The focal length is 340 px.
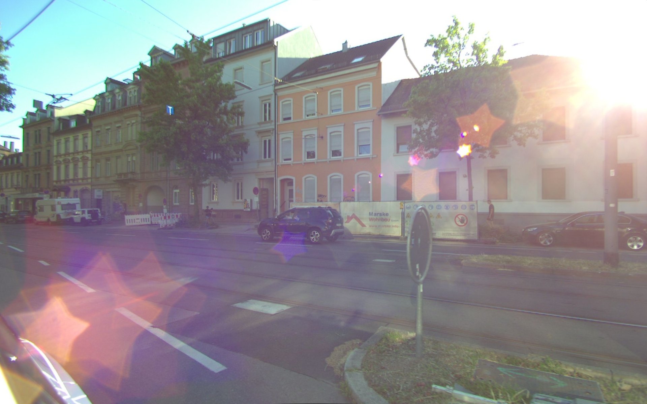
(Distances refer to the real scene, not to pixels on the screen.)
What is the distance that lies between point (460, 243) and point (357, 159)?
35.5ft

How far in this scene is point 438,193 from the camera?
858 inches

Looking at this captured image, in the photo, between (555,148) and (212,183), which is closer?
(555,148)

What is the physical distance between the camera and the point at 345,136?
995 inches

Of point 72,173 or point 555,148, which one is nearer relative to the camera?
point 555,148

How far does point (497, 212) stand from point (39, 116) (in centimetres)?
6428

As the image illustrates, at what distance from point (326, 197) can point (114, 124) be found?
30.6m

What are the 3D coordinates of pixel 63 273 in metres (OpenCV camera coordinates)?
(-6.09, 1.69, 8.03)

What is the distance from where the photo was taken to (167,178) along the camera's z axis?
3559 cm

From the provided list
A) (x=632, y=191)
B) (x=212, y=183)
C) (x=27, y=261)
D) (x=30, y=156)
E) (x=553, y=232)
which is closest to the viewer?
(x=27, y=261)

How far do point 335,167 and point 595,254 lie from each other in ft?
56.1

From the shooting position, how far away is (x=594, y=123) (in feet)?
58.6

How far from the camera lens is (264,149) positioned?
30940mm

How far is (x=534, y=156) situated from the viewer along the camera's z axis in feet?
62.9

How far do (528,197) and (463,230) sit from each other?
21.6 ft

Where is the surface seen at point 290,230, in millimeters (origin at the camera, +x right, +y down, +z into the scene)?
(-1269, 1327, 15282)

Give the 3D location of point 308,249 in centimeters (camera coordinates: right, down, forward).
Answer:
(-40, 180, 1282)

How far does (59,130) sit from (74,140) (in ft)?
16.9

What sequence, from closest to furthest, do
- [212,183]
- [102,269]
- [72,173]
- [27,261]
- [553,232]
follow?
[102,269] → [27,261] → [553,232] → [212,183] → [72,173]

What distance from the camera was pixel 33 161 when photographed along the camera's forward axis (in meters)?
52.4

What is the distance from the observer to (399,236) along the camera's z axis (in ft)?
56.8

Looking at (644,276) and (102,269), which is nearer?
(644,276)

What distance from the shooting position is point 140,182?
37.5 meters
